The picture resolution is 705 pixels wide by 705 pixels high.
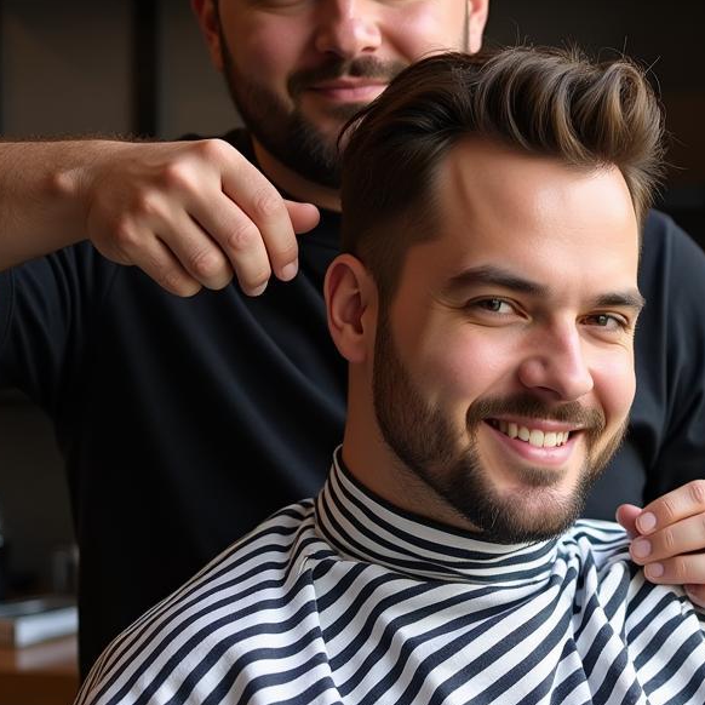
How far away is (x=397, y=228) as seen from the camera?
1408 mm

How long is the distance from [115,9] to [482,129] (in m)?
2.32

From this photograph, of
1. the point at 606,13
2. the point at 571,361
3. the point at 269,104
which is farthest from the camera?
the point at 606,13

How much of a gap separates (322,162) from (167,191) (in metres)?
0.52

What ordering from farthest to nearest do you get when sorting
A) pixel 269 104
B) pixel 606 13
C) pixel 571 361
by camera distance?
1. pixel 606 13
2. pixel 269 104
3. pixel 571 361

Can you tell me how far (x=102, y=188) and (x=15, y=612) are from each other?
1919 millimetres

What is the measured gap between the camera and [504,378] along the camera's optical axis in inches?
52.3

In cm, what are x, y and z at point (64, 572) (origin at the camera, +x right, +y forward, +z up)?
(-62, 333, -47)

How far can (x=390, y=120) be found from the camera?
143cm

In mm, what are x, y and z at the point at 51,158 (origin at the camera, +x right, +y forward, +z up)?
(-275, 1388, 178)

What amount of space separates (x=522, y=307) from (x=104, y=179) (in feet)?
1.26

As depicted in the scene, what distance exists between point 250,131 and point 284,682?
0.77 m

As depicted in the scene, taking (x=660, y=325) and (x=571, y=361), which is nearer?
(x=571, y=361)

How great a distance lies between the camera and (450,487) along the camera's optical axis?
136cm

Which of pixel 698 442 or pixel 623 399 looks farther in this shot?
pixel 698 442

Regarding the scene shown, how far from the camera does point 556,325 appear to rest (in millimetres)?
1330

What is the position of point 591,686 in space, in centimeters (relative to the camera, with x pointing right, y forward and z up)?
(22, 144, -31)

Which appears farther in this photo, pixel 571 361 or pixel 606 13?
pixel 606 13

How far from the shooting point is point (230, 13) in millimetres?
1814

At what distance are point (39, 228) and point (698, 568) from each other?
69cm

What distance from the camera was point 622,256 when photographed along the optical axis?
1.37 meters

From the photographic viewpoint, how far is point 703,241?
326cm

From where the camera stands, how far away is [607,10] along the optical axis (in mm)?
3287
